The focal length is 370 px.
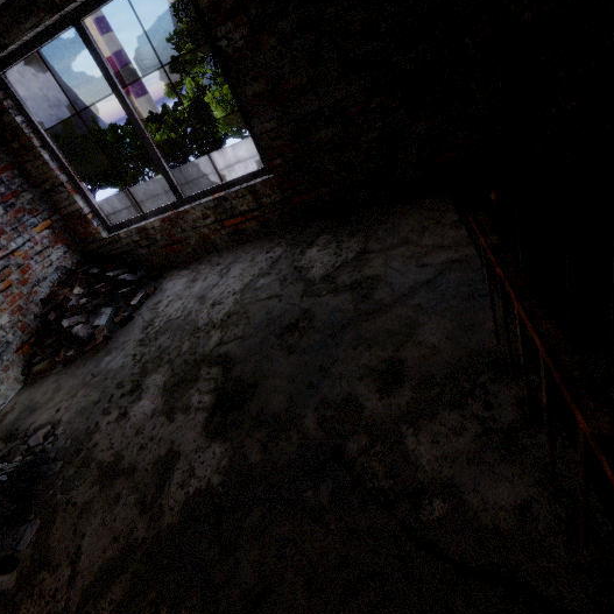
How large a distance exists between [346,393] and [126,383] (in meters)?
2.08

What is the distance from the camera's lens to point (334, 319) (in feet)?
9.50

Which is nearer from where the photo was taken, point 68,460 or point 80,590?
point 80,590

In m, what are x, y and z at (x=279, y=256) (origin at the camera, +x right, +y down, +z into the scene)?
(-0.32, -0.57, 4.10)

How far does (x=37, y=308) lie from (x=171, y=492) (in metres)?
3.37

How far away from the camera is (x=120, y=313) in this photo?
438 cm

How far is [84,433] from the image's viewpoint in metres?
2.94

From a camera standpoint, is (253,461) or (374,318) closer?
(253,461)

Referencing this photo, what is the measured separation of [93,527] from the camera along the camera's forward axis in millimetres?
2229

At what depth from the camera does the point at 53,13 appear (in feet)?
10.9

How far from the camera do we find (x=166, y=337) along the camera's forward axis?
365 centimetres

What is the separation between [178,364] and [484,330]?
2375 millimetres

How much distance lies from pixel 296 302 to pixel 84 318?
264 centimetres

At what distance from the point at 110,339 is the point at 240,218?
206 cm

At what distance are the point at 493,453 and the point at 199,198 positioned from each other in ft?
13.4

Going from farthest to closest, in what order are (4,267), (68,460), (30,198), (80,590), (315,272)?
(30,198), (4,267), (315,272), (68,460), (80,590)

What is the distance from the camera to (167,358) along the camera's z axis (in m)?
3.35

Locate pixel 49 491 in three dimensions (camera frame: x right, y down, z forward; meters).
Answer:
(-1.80, 1.28, 2.60)

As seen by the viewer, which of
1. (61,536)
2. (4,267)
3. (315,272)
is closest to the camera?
(61,536)

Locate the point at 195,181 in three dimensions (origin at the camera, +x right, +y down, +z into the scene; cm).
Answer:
(-619, -698, 1980)

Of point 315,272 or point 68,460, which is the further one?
point 315,272

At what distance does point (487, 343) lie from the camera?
7.30 feet
